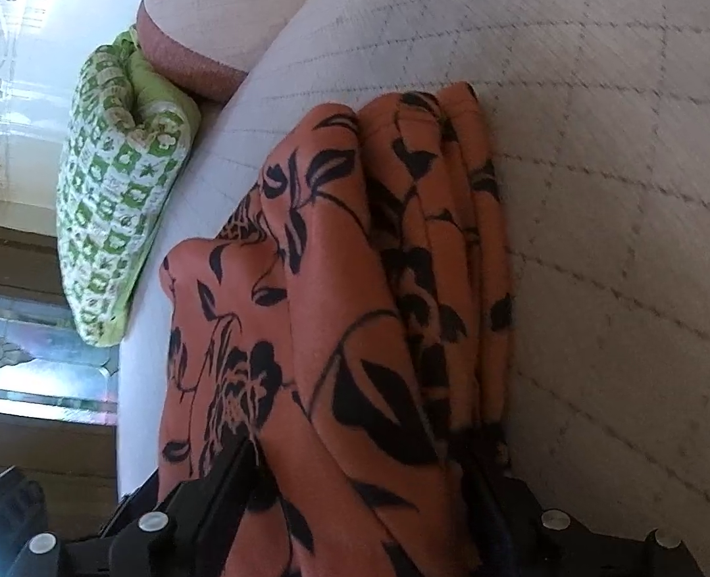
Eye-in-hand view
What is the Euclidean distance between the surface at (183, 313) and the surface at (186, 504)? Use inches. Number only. 6.9
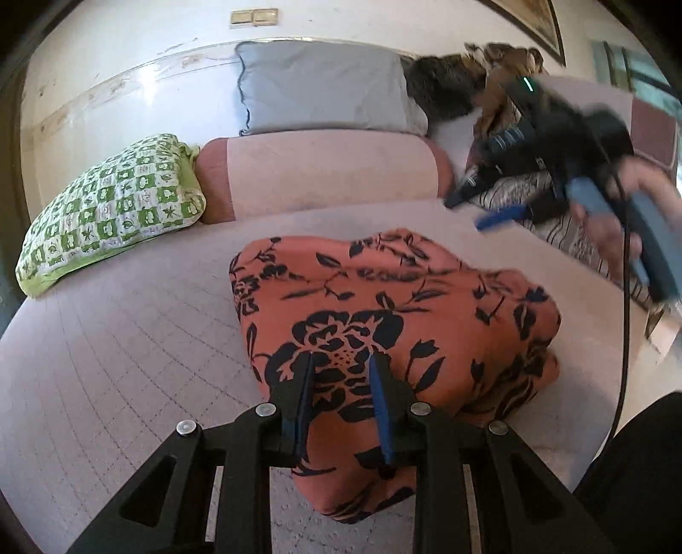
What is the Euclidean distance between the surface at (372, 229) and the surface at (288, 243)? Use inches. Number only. 9.5
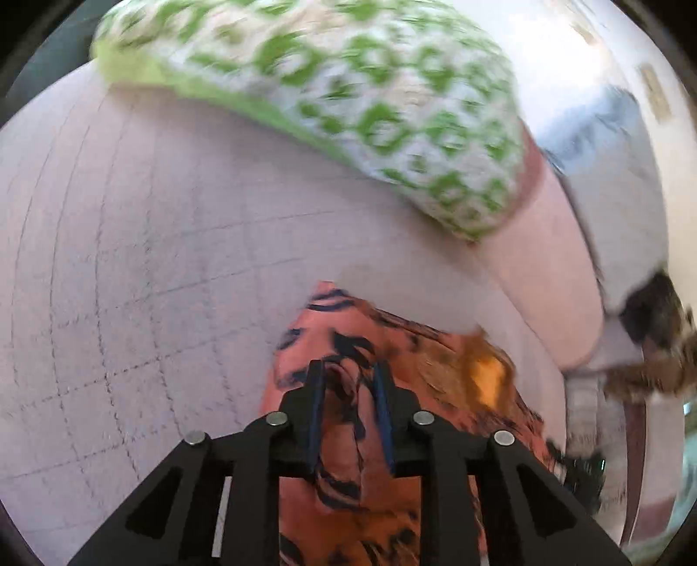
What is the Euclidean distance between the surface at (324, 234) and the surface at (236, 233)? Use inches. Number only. 2.7
